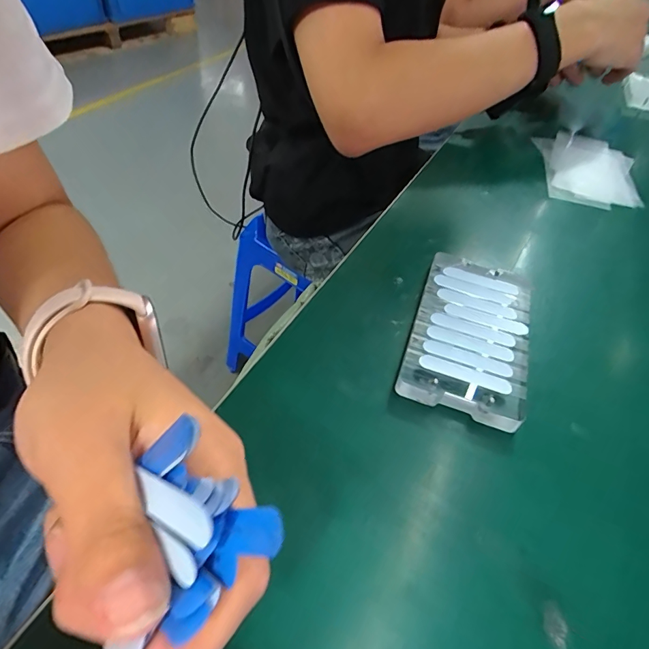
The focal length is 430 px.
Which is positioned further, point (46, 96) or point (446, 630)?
point (46, 96)

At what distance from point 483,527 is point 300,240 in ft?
1.866

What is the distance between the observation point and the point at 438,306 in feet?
0.902

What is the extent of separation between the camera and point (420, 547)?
0.188m

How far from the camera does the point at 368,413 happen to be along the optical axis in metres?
0.231

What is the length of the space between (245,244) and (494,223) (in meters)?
0.581

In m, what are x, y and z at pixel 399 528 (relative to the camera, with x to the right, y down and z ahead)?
(0.033, 0.091, 0.193)

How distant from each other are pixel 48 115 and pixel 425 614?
0.302m

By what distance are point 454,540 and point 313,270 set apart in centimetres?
56.2

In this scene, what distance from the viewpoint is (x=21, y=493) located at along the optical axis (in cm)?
29.0

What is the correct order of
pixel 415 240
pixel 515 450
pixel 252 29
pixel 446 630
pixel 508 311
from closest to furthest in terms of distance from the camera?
1. pixel 446 630
2. pixel 515 450
3. pixel 508 311
4. pixel 415 240
5. pixel 252 29

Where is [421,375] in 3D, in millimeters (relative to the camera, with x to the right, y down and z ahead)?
(53, 28, 239)

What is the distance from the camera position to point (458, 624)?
0.170 meters

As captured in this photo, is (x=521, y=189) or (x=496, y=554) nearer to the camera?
(x=496, y=554)

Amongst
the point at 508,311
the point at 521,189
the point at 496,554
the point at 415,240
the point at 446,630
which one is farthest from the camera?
the point at 521,189

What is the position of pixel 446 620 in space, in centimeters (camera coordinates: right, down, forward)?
(4.8, 11.6, 17.0)

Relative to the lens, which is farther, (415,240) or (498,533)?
(415,240)

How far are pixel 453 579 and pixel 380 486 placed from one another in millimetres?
47

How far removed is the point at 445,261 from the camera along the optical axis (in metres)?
0.306

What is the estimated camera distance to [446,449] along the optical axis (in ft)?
0.724

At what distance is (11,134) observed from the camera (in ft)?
0.747

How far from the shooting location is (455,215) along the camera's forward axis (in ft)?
1.228
